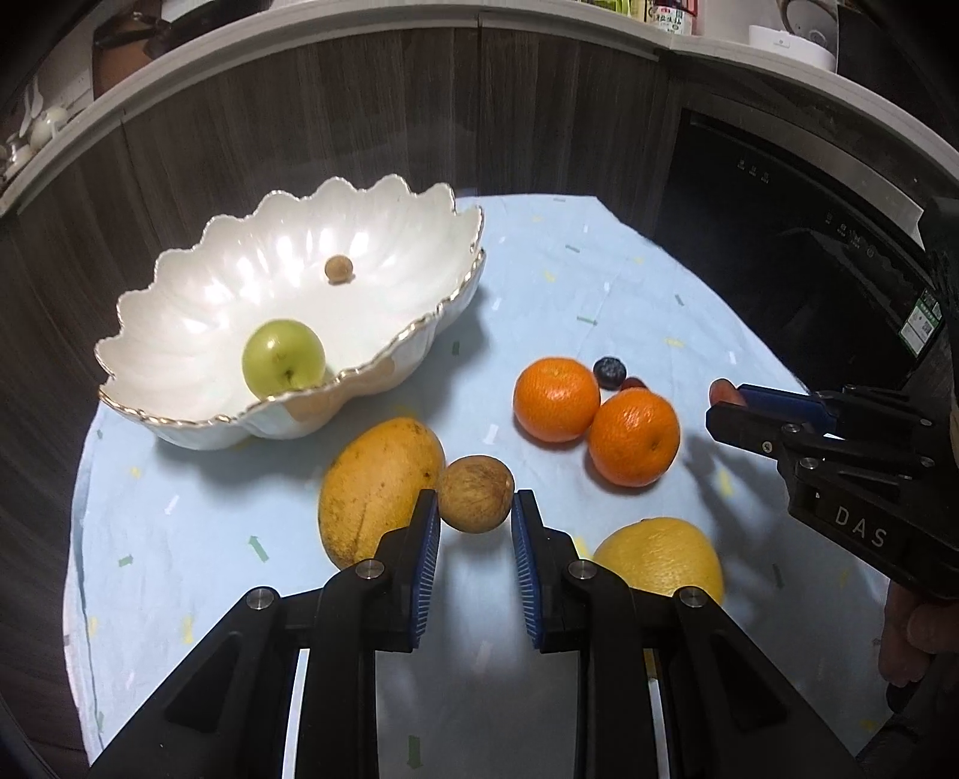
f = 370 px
The green apple lands on which side, left or right, if the image is flipped side-to-side?
Answer:
right
With the camera turning leftward, would whatever is at the centre of the current view leave the shot earlier or later than the green apple?
Answer:
earlier
